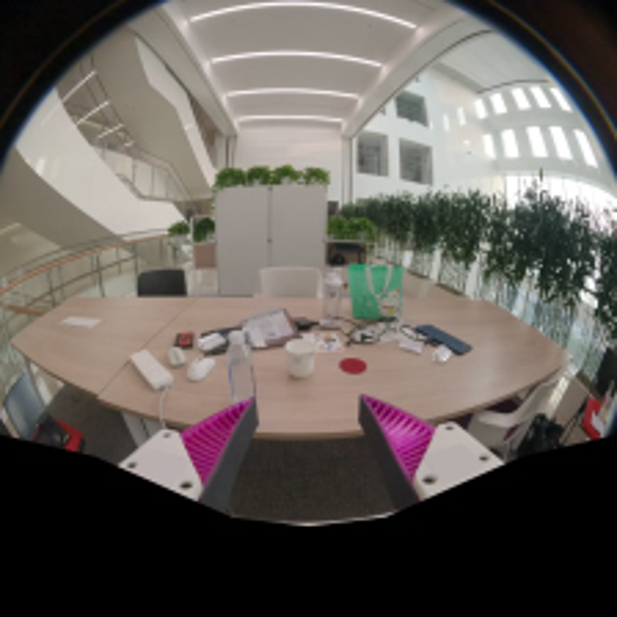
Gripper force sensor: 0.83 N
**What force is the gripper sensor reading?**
The gripper force sensor is reading 0.83 N.

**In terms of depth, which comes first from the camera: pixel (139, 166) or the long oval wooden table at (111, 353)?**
the long oval wooden table at (111, 353)

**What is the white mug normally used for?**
It is normally used for drinking hot drinks such as coffee or tea.

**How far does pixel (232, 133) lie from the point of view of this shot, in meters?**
6.38 metres

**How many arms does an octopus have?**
An octopus has eight arms.

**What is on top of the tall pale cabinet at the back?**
A row of leafy green plants is on top of the cabinet.

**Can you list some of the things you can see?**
A table, chairs, a mug, bottles, a green bag, cables, a cabinet and plants.

